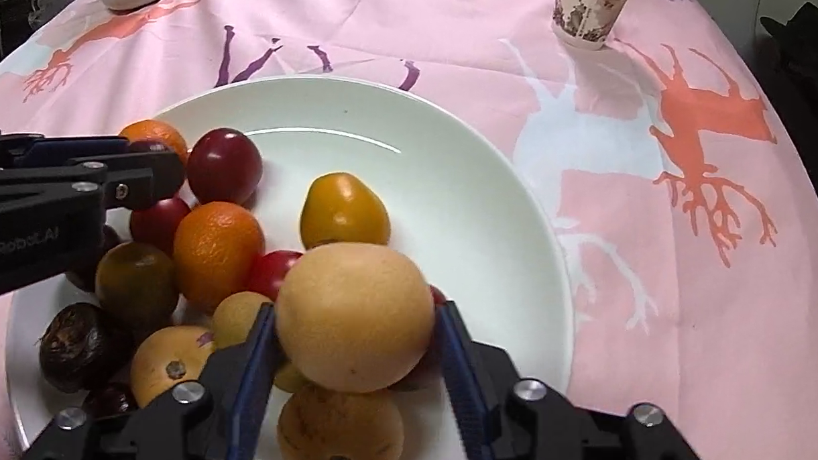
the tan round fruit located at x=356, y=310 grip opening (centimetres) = 4.1
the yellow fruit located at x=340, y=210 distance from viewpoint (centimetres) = 16.5
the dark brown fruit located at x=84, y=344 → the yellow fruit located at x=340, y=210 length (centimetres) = 12.4
